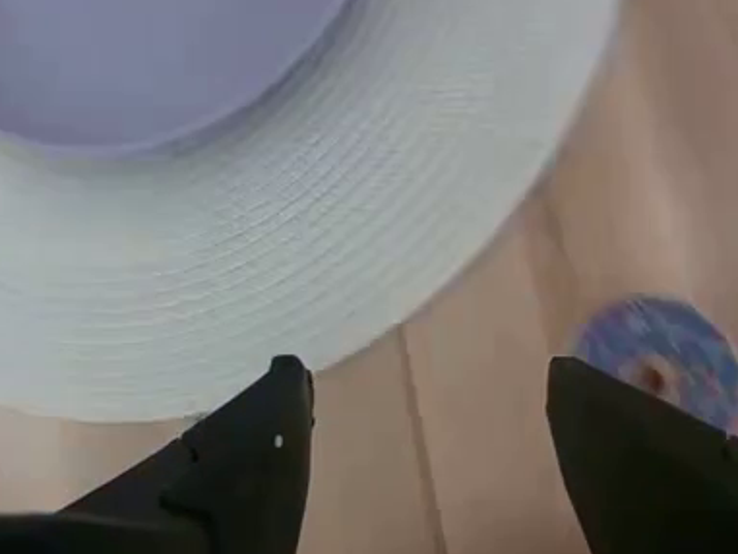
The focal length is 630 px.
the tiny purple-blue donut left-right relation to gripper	right
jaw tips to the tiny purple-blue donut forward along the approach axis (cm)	5.8
